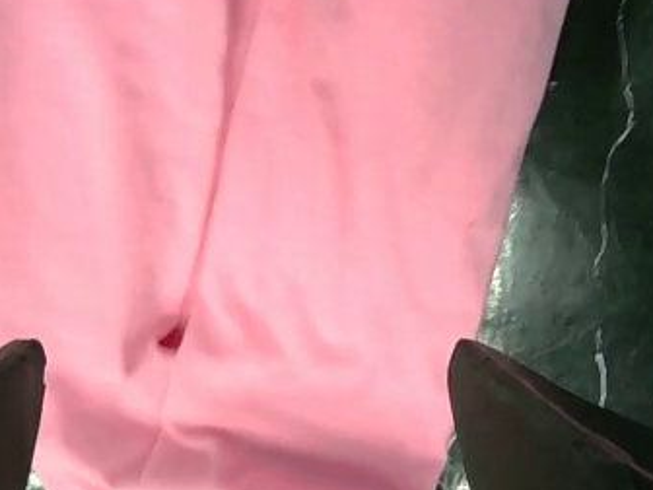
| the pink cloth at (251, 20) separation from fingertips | 16 cm |
